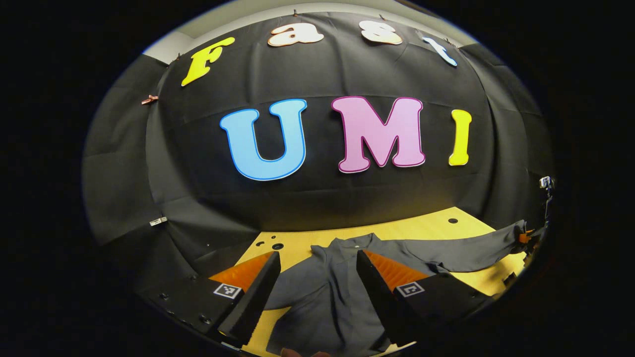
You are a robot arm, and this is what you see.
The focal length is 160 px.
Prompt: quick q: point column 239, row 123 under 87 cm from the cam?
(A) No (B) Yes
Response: (B) Yes

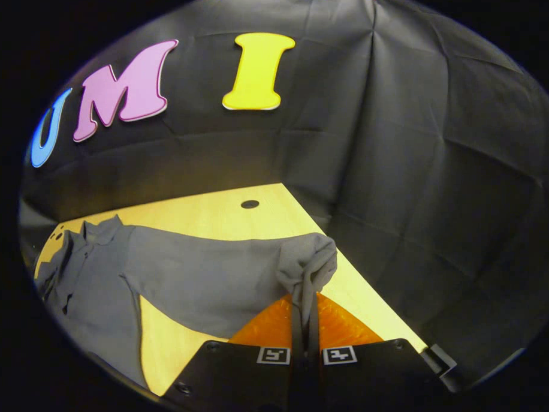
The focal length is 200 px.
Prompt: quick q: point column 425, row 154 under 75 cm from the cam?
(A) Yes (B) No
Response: (A) Yes

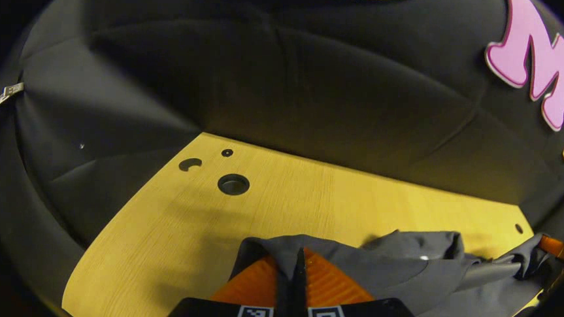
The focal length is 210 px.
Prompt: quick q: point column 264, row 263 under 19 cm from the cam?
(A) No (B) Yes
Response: (B) Yes

